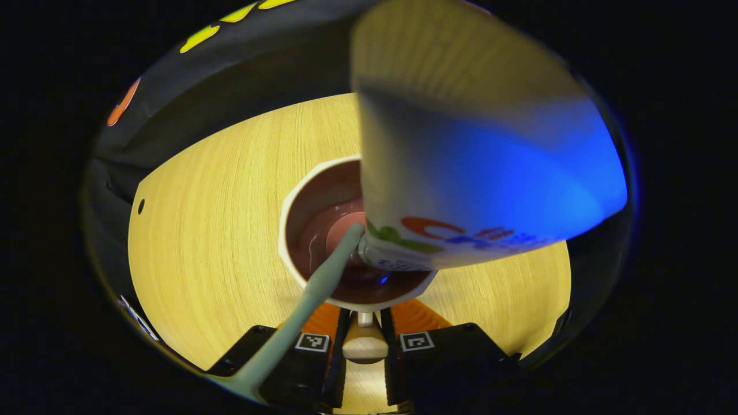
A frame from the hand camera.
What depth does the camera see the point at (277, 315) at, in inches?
8.8
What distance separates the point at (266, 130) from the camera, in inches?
12.8
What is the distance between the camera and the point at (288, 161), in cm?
33.5
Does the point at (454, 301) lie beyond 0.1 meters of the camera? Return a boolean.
true
